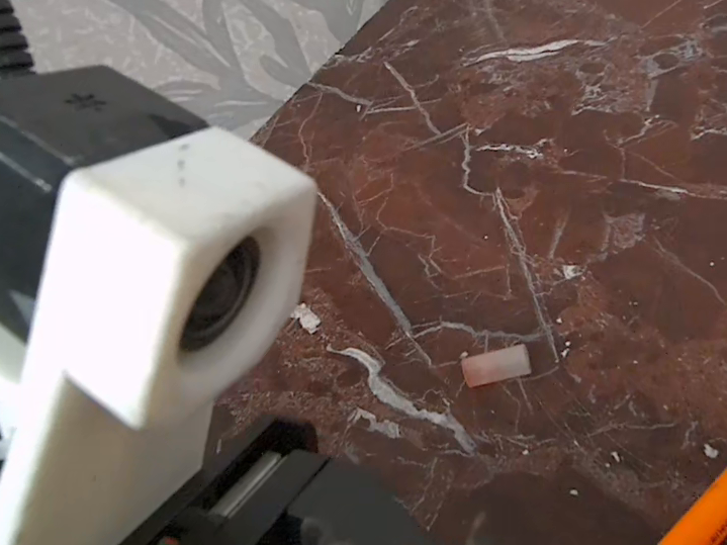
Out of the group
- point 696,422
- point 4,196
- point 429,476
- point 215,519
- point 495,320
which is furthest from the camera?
point 495,320

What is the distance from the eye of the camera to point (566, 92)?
1.659ft

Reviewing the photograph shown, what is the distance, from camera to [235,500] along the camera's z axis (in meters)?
0.152

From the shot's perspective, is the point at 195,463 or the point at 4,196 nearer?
the point at 4,196

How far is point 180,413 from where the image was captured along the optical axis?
0.322 ft

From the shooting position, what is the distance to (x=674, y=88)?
457 millimetres

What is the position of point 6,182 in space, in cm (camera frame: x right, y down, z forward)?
(-4.6, -1.2, 9.1)

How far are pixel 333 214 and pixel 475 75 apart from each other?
0.169 meters

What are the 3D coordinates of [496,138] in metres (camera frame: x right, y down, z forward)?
(0.102, -0.097, 0.509)

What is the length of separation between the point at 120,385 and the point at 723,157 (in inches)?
16.23

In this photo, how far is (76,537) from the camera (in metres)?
0.121

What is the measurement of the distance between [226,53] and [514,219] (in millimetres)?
388

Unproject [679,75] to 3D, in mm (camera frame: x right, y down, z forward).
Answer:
(225, -132, 461)

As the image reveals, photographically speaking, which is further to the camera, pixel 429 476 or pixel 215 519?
pixel 429 476

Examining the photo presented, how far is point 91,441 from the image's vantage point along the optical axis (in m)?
0.108

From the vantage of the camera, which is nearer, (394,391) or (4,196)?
(4,196)

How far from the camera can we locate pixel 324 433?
1.377 ft

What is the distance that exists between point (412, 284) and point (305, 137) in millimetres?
223

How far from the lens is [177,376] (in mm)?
94

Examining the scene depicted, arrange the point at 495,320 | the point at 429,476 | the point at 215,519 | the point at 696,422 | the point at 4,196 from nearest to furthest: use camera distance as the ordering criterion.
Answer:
the point at 4,196, the point at 215,519, the point at 696,422, the point at 429,476, the point at 495,320

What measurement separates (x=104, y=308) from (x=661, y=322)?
33.6 centimetres

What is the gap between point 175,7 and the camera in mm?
646

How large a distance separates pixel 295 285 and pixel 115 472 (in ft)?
0.140
